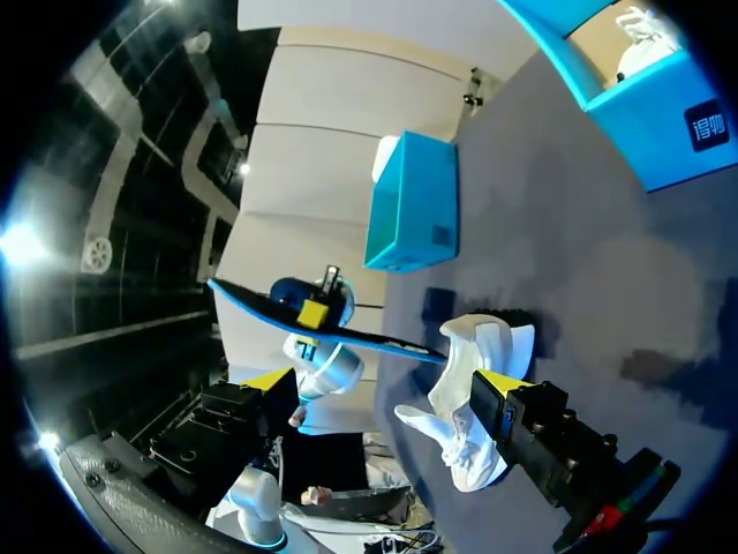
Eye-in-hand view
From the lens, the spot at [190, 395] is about 4.45 m away.
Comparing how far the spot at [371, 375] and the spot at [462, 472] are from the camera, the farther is the spot at [371, 375].
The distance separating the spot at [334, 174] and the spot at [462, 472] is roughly 2.07 m.
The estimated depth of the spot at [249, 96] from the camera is 3.32 m.
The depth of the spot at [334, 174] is 1.87 m.
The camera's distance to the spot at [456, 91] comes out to 1.66 m.
